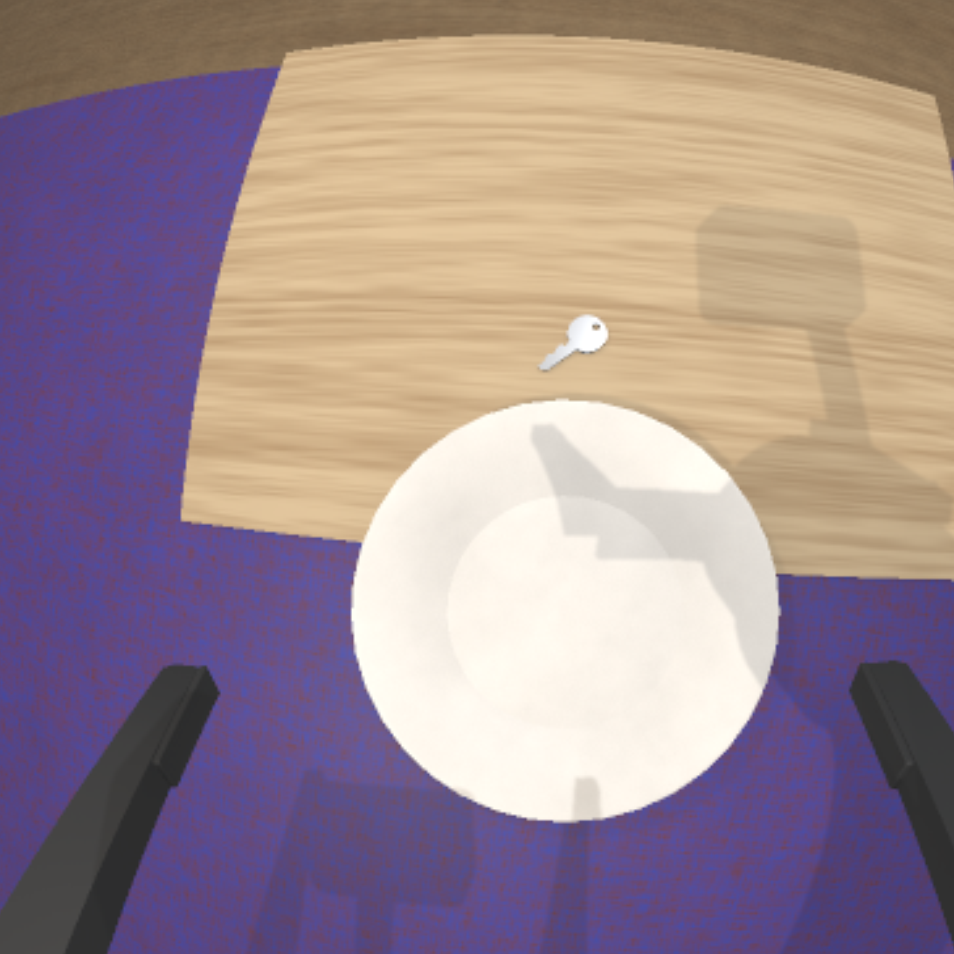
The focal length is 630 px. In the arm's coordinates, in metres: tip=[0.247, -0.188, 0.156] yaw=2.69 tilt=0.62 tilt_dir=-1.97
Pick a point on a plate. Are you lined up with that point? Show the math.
Plate: at (564, 611)
Where the gripper would land, going straight down: (560, 587)
Gap right in the image ≈ 0.002 m
Gap up in the image ≈ -0.011 m
Image right, in the arm's axes = (cos(yaw), sin(yaw)) = (cos(2.69), sin(2.69)) = (-0.900, 0.436)
Image up, in the arm's axes = (-sin(yaw), cos(yaw)) = (-0.436, -0.900)
Move = gap right × image right + gap up × image up = 0.002 × (-0.900, 0.436) + (-0.011) × (-0.436, -0.900) = (0.003, 0.011) m
Goal = tip + move = (0.247, -0.188) + (0.003, 0.011) = (0.250, -0.177) m
Distance to move = √(0.003² + 0.011²) = 0.011 m
Lined up (within 0.02 m)? 0.011 < 0.02, so yes
